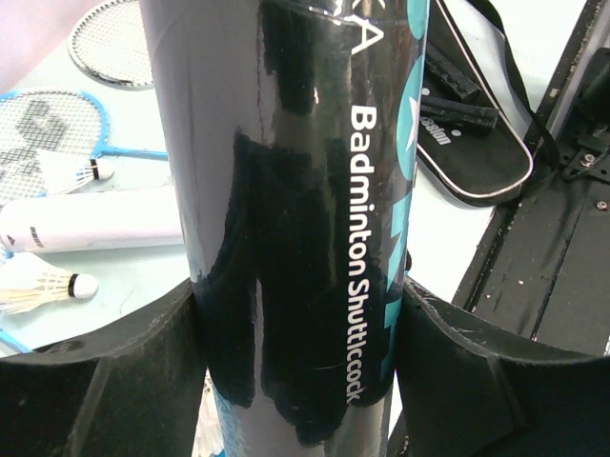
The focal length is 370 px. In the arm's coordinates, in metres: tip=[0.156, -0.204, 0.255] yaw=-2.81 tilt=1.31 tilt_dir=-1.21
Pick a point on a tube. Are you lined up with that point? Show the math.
Tube: pixel (289, 97)
Going straight down, the gripper lands at: (303, 275)
Offset right in the picture ≈ 0.007 m, ignoring height (the point only appears left of the landing spot because of the viewpoint)
Offset up in the picture ≈ 0.008 m
Picture right, in the arm's axes = (cos(yaw), sin(yaw)) = (cos(-2.81), sin(-2.81)) = (-0.946, -0.326)
Picture up, in the arm's axes = (-sin(yaw), cos(yaw)) = (0.326, -0.946)
Move = offset right × picture right + offset up × picture up = 0.007 × (-0.946, -0.326) + 0.008 × (0.326, -0.946) = (-0.004, -0.010) m
Target = tip + move = (0.156, -0.204) + (-0.004, -0.010) = (0.152, -0.214) m
Length of the move = √((-0.004)² + (-0.010)²) = 0.011 m
Lined up (within 0.02 m)? 0.011 < 0.02, so yes
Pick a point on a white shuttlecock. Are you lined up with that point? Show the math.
White shuttlecock: pixel (32, 283)
Going straight down, the gripper lands at: (303, 275)
Offset right in the picture ≈ -0.309 m
Offset up in the picture ≈ 0.067 m, ignoring height (the point only appears below the landing spot because of the viewpoint)
Picture right, in the arm's axes = (cos(yaw), sin(yaw)) = (cos(-2.81), sin(-2.81)) = (-0.946, -0.326)
Picture up, in the arm's axes = (-sin(yaw), cos(yaw)) = (0.326, -0.946)
Move = offset right × picture right + offset up × picture up = -0.309 × (-0.946, -0.326) + 0.067 × (0.326, -0.946) = (0.314, 0.037) m
Target = tip + move = (0.156, -0.204) + (0.314, 0.037) = (0.470, -0.167) m
Length of the move = √(0.314² + 0.037²) = 0.316 m
Lined up (within 0.02 m)? 0.316 ≥ 0.02, so no
